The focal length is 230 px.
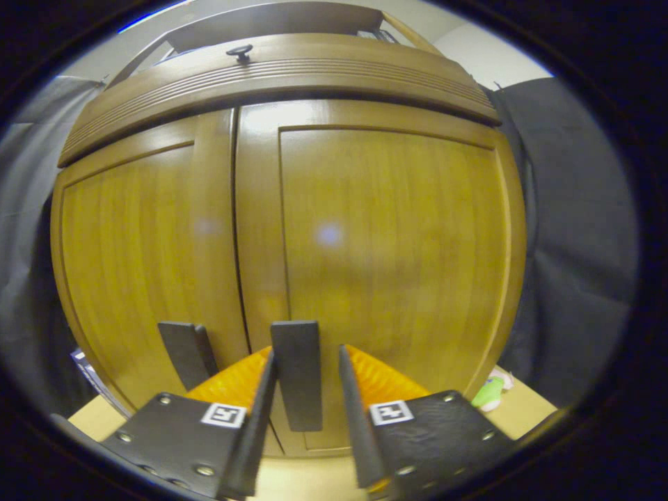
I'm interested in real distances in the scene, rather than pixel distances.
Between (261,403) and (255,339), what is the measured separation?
0.297ft

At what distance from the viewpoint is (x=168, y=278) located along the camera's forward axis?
5.62 inches

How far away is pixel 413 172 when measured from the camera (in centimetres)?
16.1

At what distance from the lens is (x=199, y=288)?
14.8 cm

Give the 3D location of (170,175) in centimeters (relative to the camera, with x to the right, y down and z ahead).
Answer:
(-12.9, -7.1, 13.5)

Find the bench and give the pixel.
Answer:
(305, 480)

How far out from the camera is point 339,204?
15.6 centimetres

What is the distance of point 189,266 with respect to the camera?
14.5 centimetres

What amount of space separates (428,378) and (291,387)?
14.5 centimetres

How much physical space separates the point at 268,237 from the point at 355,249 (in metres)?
0.06

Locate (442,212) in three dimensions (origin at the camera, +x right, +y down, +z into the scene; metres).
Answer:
(0.090, -0.035, 0.166)

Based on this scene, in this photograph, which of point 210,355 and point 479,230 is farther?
point 479,230

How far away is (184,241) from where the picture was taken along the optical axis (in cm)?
14.3

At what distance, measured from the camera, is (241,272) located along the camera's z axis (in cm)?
15.0

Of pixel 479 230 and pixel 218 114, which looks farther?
pixel 479 230

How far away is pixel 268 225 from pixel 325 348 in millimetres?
118

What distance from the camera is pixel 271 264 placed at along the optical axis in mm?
153
